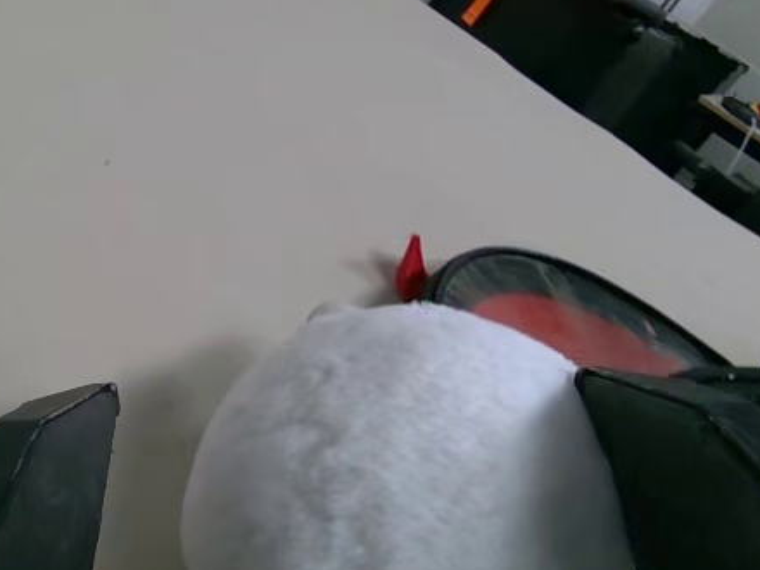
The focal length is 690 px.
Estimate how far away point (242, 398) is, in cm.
10.4
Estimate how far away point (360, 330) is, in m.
0.109
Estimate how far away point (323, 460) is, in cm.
8.7
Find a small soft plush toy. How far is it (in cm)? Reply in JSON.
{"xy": [403, 524], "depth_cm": 8.2}
